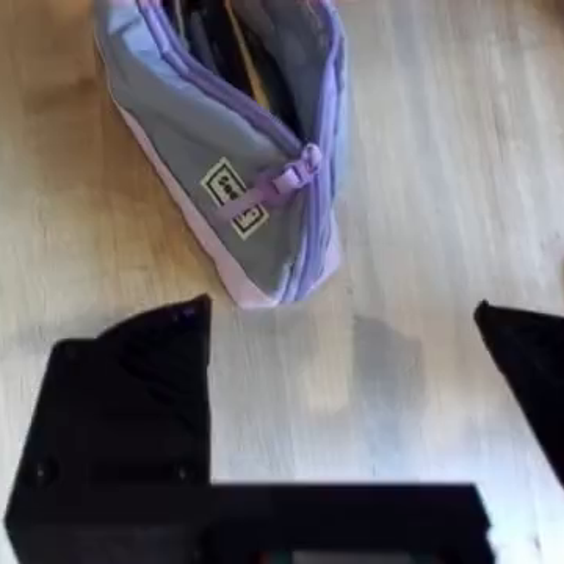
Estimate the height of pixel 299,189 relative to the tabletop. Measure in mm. 82 mm
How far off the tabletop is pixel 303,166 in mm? 93 mm
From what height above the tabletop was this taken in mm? 344 mm
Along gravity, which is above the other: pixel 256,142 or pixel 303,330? pixel 256,142
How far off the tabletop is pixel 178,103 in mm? 74 mm
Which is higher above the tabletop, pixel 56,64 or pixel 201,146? pixel 201,146
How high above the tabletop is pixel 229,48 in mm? 56 mm
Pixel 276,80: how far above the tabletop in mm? 67 mm
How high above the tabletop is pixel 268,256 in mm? 52 mm
